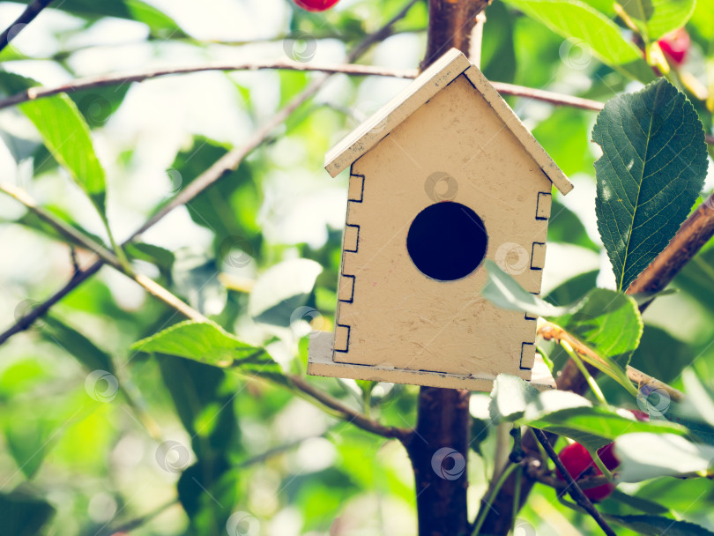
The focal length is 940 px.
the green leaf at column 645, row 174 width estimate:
0.031 m
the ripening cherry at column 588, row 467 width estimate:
0.021 m
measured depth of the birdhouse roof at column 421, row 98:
0.282 m
